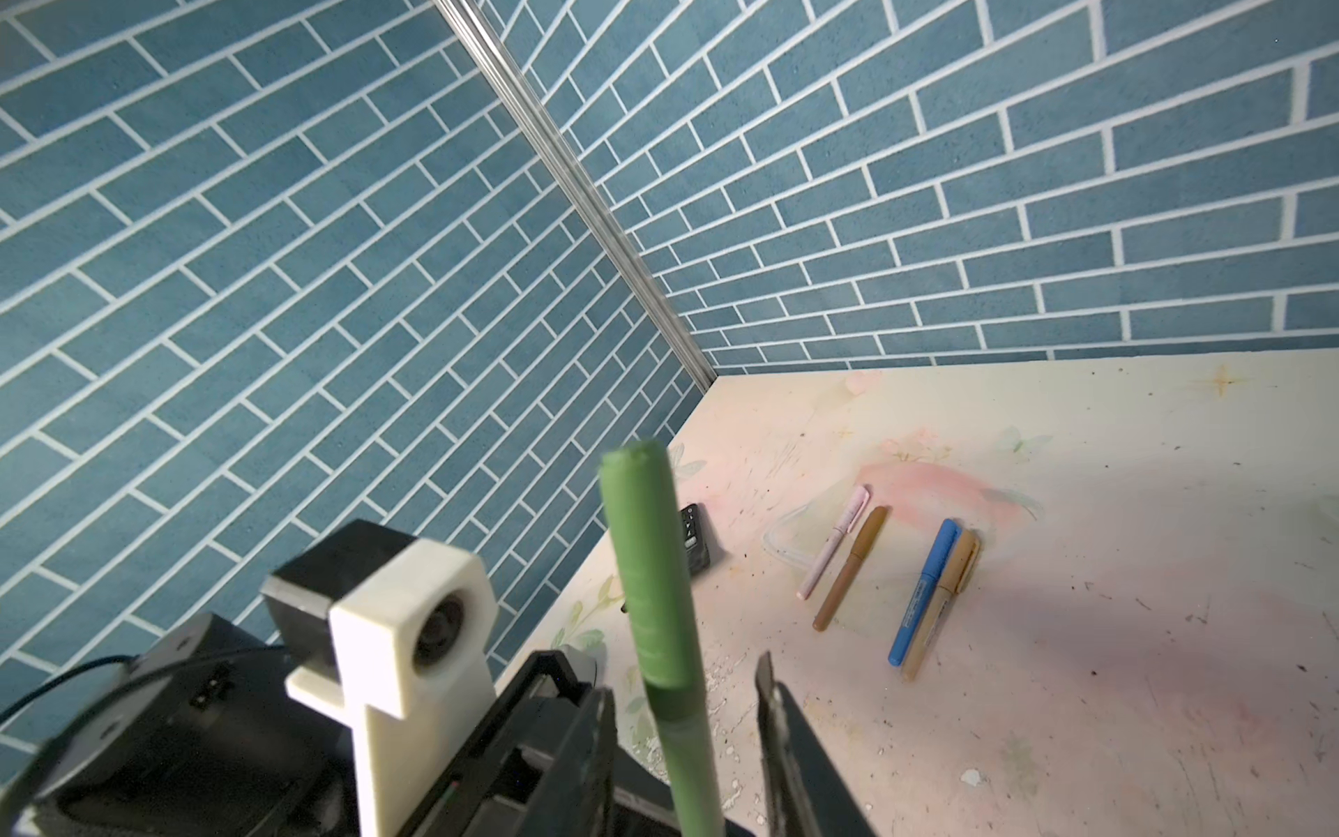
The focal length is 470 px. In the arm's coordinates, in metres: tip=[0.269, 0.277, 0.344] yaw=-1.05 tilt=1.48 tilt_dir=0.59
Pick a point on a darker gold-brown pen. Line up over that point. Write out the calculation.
Darker gold-brown pen: pixel (872, 527)
Where the gripper would land: (676, 708)
Offset right in the picture ≈ 0.034 m
Offset up in the picture ≈ 0.312 m
Picture right, in the arm's axes = (cos(yaw), sin(yaw)) = (cos(-1.05), sin(-1.05)) = (0.498, -0.867)
Picture up, in the arm's axes = (-sin(yaw), cos(yaw)) = (0.867, 0.498)
Move = offset right * picture right + offset up * picture up = 0.034 * (0.498, -0.867) + 0.312 * (0.867, 0.498) = (0.287, 0.126) m
Target = tip + move = (0.269, 0.277) + (0.287, 0.126) = (0.556, 0.403) m
Distance to move = sqrt(0.287^2 + 0.126^2) = 0.313 m
Lined up already (within 0.02 m)? 0.313 >= 0.02, so no
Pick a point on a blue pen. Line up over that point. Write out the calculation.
Blue pen: pixel (946, 538)
Where the gripper would land: (676, 708)
Offset right in the picture ≈ 0.088 m
Offset up in the picture ≈ 0.263 m
Picture right, in the arm's axes = (cos(yaw), sin(yaw)) = (cos(-1.05), sin(-1.05)) = (0.498, -0.867)
Picture up, in the arm's axes = (-sin(yaw), cos(yaw)) = (0.867, 0.498)
Move = offset right * picture right + offset up * picture up = 0.088 * (0.498, -0.867) + 0.263 * (0.867, 0.498) = (0.272, 0.055) m
Target = tip + move = (0.269, 0.277) + (0.272, 0.055) = (0.541, 0.332) m
Distance to move = sqrt(0.272^2 + 0.055^2) = 0.278 m
Lined up already (within 0.02 m)? 0.278 >= 0.02, so no
